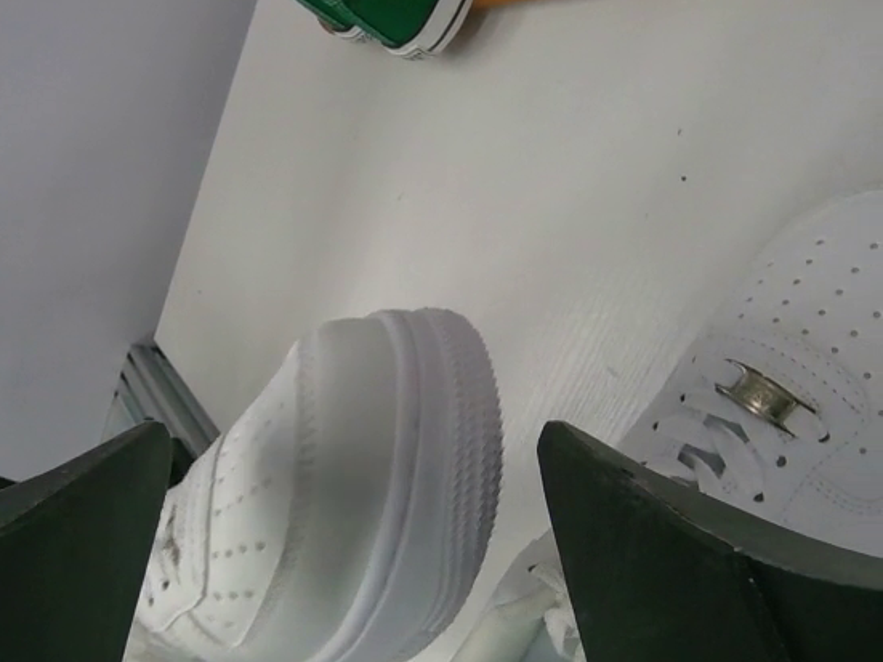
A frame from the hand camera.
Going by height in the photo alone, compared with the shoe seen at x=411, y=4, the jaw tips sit lower.
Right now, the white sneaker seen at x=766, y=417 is 13.4 cm from the gripper tips.
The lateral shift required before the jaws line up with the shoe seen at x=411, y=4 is 2.9 cm to the right.
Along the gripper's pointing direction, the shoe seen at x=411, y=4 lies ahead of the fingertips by 31.6 cm.
